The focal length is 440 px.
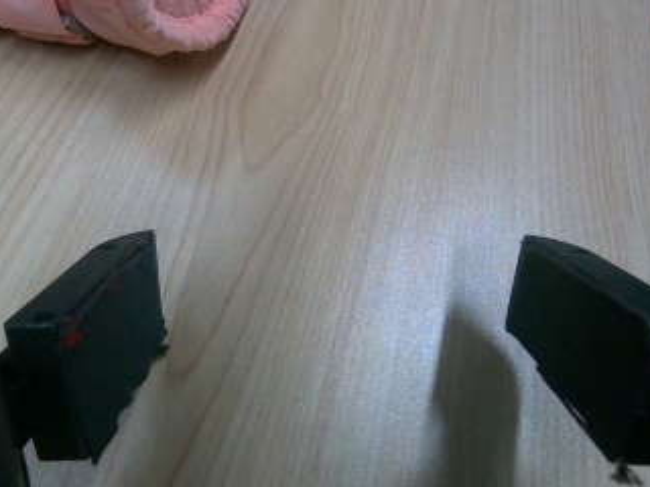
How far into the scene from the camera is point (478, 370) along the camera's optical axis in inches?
4.00

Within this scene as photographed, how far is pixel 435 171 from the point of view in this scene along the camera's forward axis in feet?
0.416

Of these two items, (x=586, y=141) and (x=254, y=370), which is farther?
(x=586, y=141)

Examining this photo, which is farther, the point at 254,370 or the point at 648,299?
the point at 254,370

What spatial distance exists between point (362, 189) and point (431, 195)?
19mm

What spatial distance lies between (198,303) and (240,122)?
57mm

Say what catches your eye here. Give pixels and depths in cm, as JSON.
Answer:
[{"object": "table", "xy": [352, 153], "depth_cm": 12.7}]

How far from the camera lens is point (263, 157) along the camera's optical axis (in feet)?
0.404

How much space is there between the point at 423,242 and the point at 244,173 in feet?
0.168

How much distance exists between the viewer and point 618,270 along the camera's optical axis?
3.00 inches

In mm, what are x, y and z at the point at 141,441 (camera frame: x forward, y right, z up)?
(87, -38, -41)

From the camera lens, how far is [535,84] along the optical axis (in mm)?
147

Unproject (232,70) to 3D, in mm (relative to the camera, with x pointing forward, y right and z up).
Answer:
(138, -30, 55)

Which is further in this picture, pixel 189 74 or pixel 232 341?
pixel 189 74

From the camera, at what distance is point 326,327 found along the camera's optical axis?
0.336 ft

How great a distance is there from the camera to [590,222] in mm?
124

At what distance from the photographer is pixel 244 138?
125mm

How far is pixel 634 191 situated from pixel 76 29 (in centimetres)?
16.8
